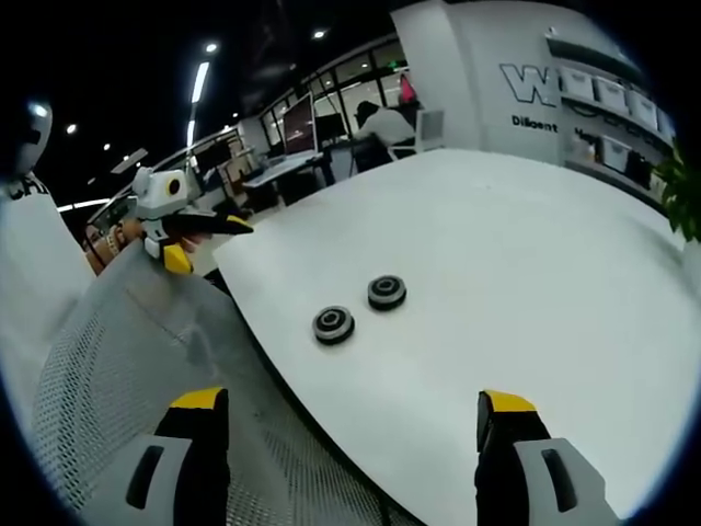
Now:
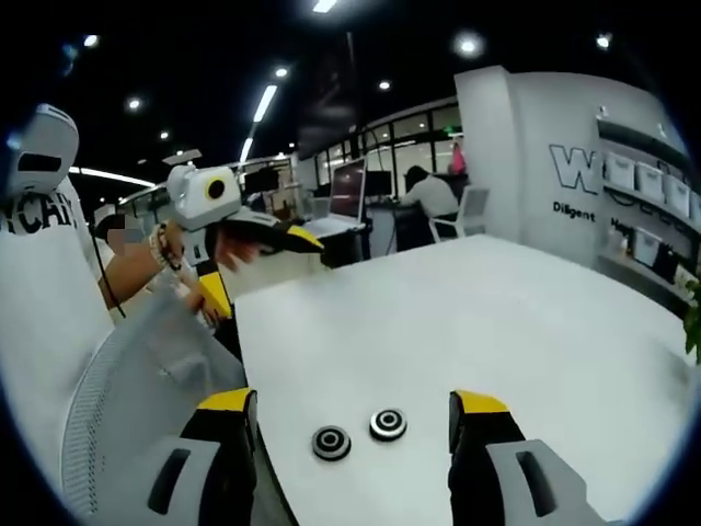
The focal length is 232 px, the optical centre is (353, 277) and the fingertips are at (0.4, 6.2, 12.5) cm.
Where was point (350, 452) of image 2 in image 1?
[354, 329]
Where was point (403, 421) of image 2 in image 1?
[401, 285]
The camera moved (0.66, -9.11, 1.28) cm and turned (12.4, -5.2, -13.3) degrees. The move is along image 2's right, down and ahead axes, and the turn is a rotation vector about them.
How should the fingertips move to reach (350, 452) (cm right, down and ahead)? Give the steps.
Match in image 1: (354, 329)
Lens distortion: too large to triangulate
Depth by eye ≈ 20.9 cm
Right of the camera ≈ -0.3 cm
Down from the camera ≈ 19.8 cm
Offset = (right, down, depth) - fingertips = (-0.3, 19.8, 20.9) - (0.4, 6.2, 12.5) = (-0.7, 13.6, 8.4) cm
Between the fingers? no
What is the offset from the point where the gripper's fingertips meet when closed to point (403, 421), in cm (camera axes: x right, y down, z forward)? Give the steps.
Match in image 1: (401, 285)
Lens distortion: too large to triangulate
Depth by eye ≈ 22.6 cm
Right of the camera ≈ 5.7 cm
Down from the camera ≈ 16.5 cm
Offset = (right, down, depth) - fingertips = (5.7, 16.5, 22.6) - (0.4, 6.2, 12.5) = (5.3, 10.3, 10.1) cm
Between the fingers? no
